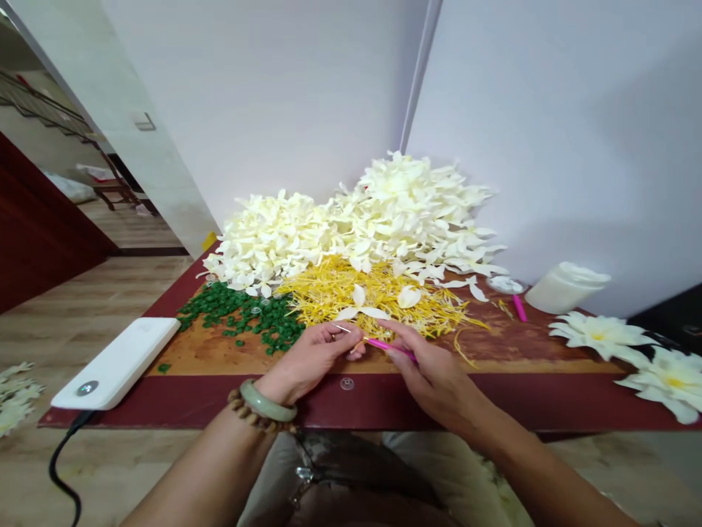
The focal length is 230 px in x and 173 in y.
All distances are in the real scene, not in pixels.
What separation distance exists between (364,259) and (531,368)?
0.31 metres

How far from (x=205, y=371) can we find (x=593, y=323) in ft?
1.81

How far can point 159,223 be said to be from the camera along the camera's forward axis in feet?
10.63

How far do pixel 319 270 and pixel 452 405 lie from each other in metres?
0.29

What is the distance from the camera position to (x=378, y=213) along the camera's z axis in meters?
0.51

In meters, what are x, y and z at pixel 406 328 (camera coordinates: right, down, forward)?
(0.056, 0.089, 0.245)

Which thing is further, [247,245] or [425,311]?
[247,245]

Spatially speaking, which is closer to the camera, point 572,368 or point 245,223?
point 572,368

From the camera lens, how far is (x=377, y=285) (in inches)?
16.38

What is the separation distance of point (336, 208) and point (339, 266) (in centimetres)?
17.0

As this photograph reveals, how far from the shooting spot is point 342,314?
13.57 inches

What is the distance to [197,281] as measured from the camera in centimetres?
46.3

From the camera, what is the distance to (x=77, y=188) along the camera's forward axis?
3.27m

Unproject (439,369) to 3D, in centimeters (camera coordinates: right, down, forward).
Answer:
(7.9, 12.8, 21.7)

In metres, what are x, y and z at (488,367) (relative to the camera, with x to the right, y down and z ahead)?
(0.181, 0.182, 0.320)

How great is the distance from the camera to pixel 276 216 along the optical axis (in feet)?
1.48

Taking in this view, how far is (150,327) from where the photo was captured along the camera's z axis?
1.068 feet

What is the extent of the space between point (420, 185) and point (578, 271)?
30.1 cm

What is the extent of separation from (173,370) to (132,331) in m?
0.11

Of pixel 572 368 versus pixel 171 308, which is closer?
pixel 572 368

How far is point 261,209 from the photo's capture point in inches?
17.61
